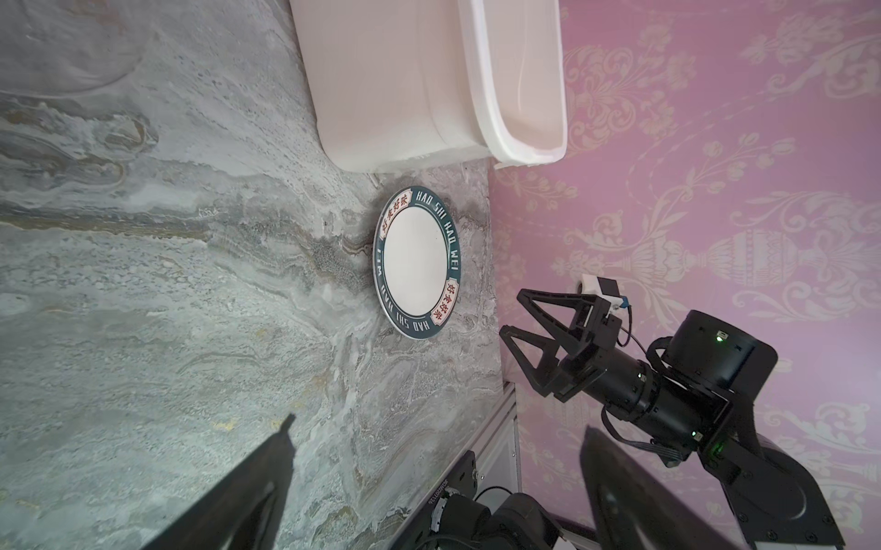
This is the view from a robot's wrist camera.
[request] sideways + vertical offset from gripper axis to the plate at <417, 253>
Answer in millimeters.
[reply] 21 millimeters left, then 76 millimeters down
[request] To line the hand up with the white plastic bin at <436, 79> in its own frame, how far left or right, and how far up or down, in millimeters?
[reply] 2 millimeters right, then 101 millimeters up
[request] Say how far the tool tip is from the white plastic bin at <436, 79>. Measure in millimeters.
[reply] approx. 193 millimeters
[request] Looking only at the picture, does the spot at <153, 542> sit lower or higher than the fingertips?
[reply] lower
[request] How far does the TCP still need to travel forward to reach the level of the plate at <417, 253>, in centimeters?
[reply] approx. 31.1 centimeters
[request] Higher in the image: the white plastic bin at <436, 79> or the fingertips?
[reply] the white plastic bin at <436, 79>
